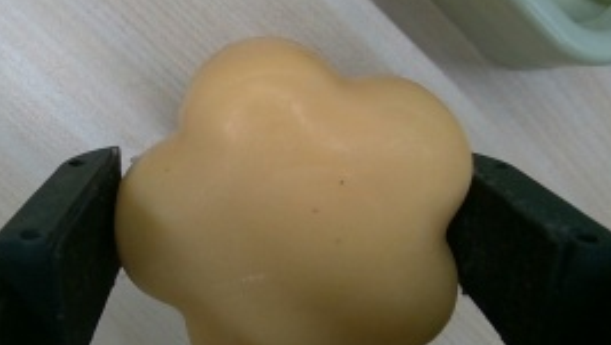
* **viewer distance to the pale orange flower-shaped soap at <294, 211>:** 0.071 meters
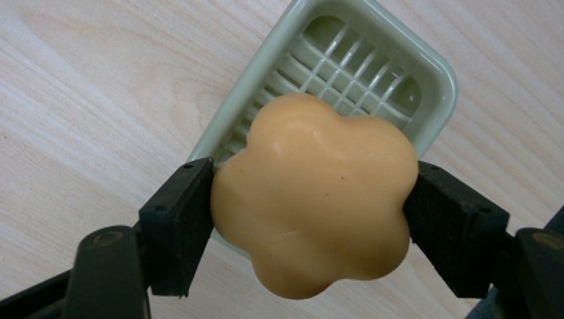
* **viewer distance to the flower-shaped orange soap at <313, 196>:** 0.069 meters
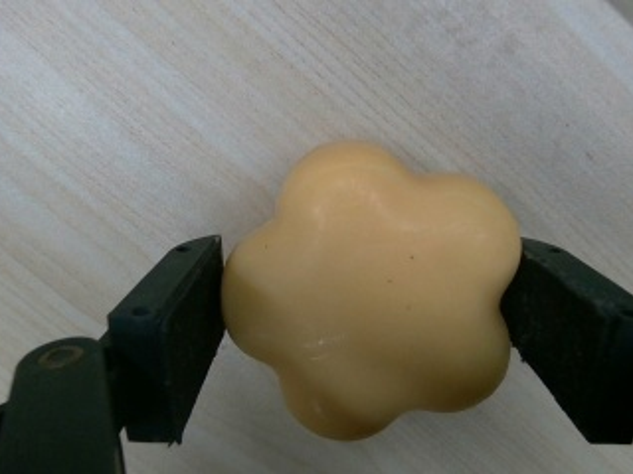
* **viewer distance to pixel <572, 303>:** 0.069 meters
